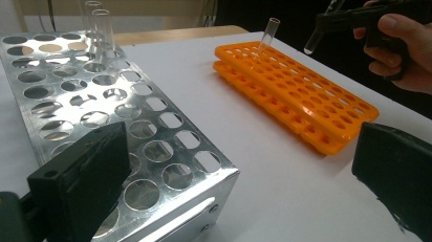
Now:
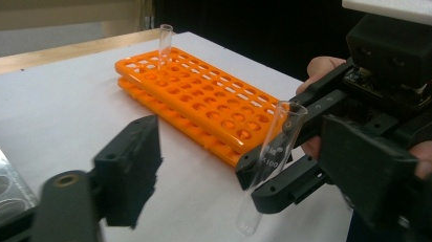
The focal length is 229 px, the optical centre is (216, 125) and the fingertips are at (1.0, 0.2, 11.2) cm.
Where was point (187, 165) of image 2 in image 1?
[276, 144]
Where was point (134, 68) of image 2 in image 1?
[232, 54]
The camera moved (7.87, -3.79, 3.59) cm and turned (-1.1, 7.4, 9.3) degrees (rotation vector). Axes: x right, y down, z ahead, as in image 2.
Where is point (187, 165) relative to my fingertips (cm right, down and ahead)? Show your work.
In image 1: (276, 144)
Lens distortion: small
Corrected for the turn = (276, 144) rotated by (1.1, -7.4, -9.3) degrees = (247, 132)
Parallax in x = 247 − 187 = 60 px
Pixels from centre = 247 − 216 = 31 px
Depth = (focal length × move right − pixels from centre × move ahead) / parallax = (229 × 7.87 − 31 × 3.59) / 60 = (1802.23 − 111.29) / 60 = 1690.94 / 60 = 28.2 cm
Right of the camera = (x − centre x) × depth / focal length = (187 − 216) × 28.2 / 229 = -3.6 cm
Down from the camera = (y − centre y) × depth / focal length = (165 − 125) × 28.2 / 229 = 4.9 cm
From the fingertips = (right, down, depth) − fingertips = (-3.6, 4.9, 28.2) − (1.0, 0.2, 11.2) = (-4.6, 4.7, 17.0) cm
Between the fingers? no
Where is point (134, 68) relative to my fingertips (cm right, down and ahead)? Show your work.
In image 1: (232, 54)
Lens distortion: small
Corrected for the turn = (232, 54) rotated by (1.1, -7.4, -9.3) degrees = (190, 50)
Parallax in x = 190 − 134 = 56 px
Pixels from centre = 190 − 216 = -26 px
Depth = (focal length × move right − pixels from centre × move ahead) / parallax = (229 × 7.87 − (-26) × 3.59) / 56 = (1802.23 − (-93.34)) / 56 = 1895.57 / 56 = 33.8 cm
Right of the camera = (x − centre x) × depth / focal length = (134 − 216) × 33.8 / 229 = -12.1 cm
Down from the camera = (y − centre y) × depth / focal length = (68 − 125) × 33.8 / 229 = -8.4 cm
From the fingertips = (right, down, depth) − fingertips = (-12.1, -8.4, 33.8) − (1.0, 0.2, 11.2) = (-13.1, -8.6, 22.6) cm
Between the fingers? no
